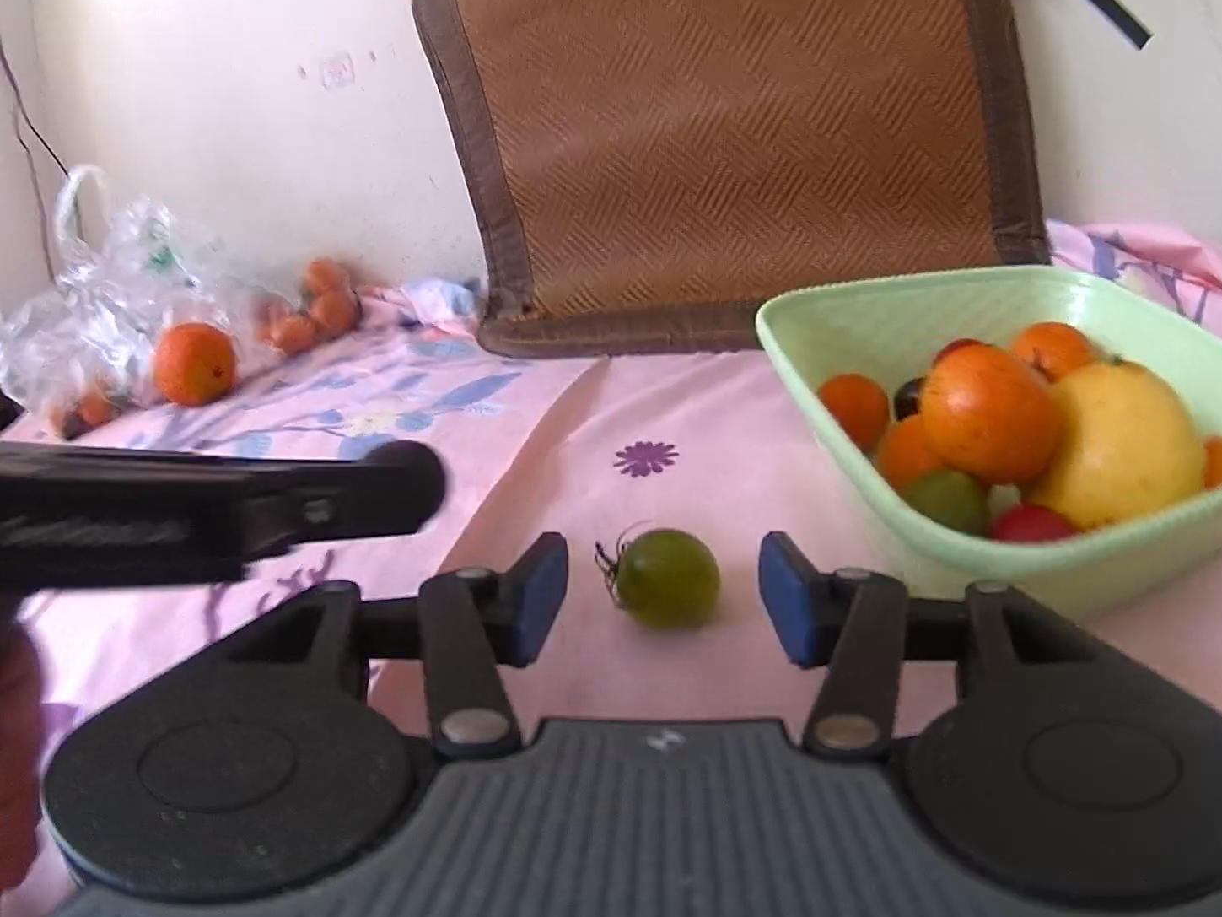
**Question:** Does a 10 millimetres opening suffice to grasp the green tomato across its width? Write 1 for yes and 0 for no.
**Answer:** 0

**Question:** depth from camera for the green tomato
Measure in mm.
**Answer:** 164

**Question:** The green tomato seen at (669, 579) from the green basket seen at (1121, 574), distance (mm)?
**Answer:** 115

